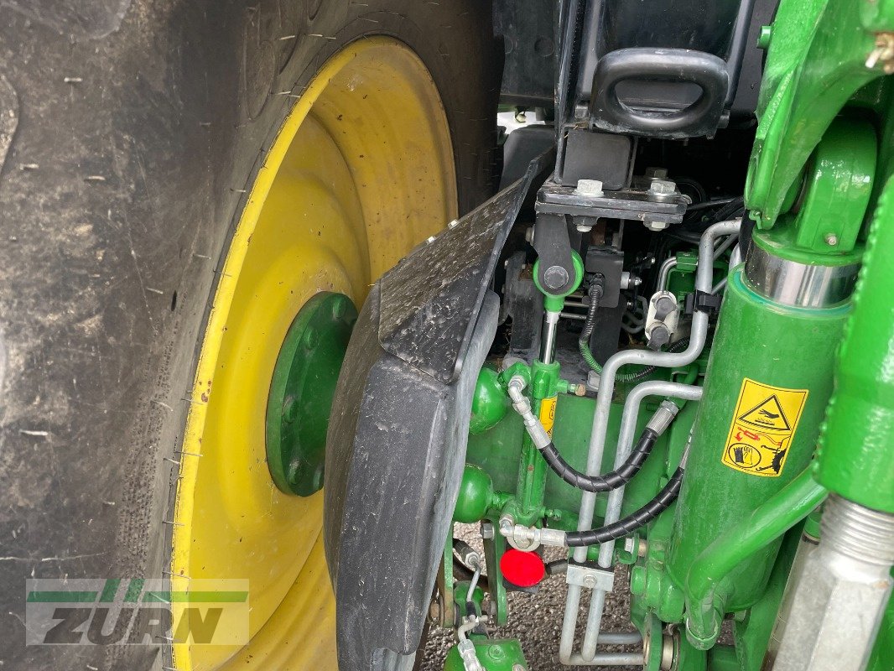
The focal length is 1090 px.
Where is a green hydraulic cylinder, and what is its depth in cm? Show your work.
Position in the image: (757, 407)
Endpoints: (707, 643), (800, 264)
Size in the image = √((800 − 707)² + (643 − 264)²) = 390 px
Actual size ≈ 39.7 cm
Depth = focal length × actual size / size in the image = 1090 × 39.7 / 390 = 111.0 cm
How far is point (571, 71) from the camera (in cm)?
132.7
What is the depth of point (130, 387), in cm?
104.2
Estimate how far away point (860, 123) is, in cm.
103.2
